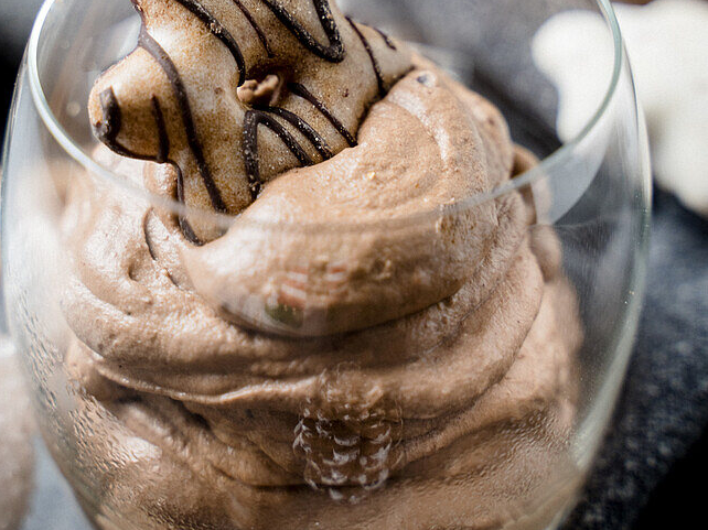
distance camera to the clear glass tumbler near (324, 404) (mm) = 198
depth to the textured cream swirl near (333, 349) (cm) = 19.8
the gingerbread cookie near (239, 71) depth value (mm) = 215
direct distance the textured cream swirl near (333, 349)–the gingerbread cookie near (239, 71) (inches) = 1.6
